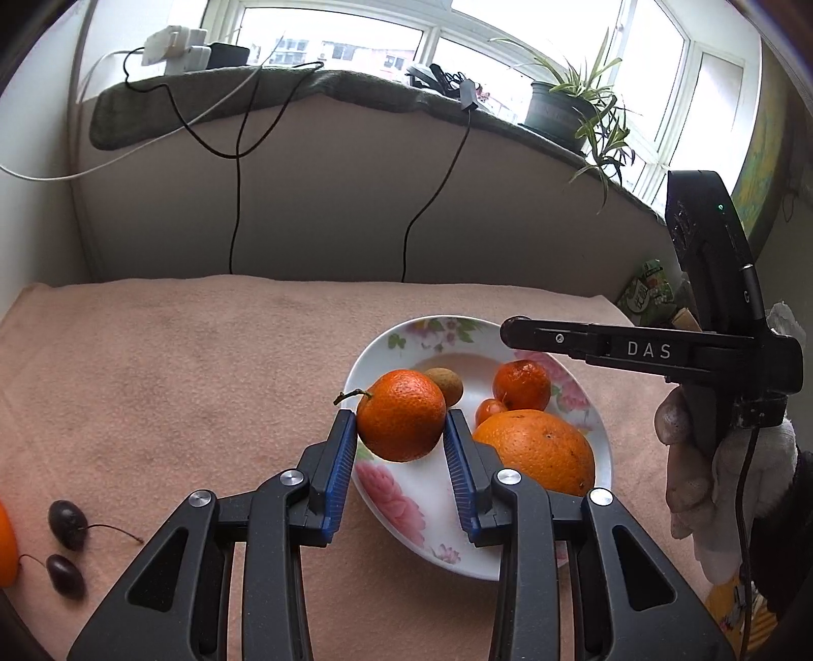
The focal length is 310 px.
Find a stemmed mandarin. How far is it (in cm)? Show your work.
Position in the image: (401, 413)
Edge pixels: (368, 449), (437, 384)
Span in pixels = sqrt((437 - 368)**2 + (449 - 384)**2) = 95 px
True span ~ 3.5 cm
Distance from the camera = focal length * true span / span in pixels = 310 * 3.5 / 95 = 11.4 cm
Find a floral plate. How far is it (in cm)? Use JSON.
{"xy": [407, 513], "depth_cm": 12.4}
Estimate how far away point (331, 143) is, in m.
0.297
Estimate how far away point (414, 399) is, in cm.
10.7
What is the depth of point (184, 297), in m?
0.208
